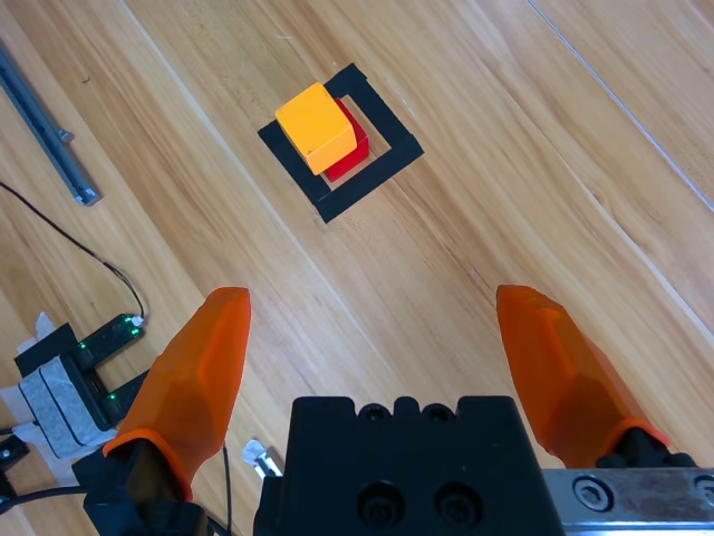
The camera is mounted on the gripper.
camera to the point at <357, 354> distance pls 13.9 in
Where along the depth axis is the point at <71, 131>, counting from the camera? 15.2 in
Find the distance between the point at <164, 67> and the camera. 15.3 in
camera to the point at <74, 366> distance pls 13.7 in
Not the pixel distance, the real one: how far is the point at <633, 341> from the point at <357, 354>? 8.6 in
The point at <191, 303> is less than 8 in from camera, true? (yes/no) No
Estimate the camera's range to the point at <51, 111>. 15.4 in
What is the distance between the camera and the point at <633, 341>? 13.5 in
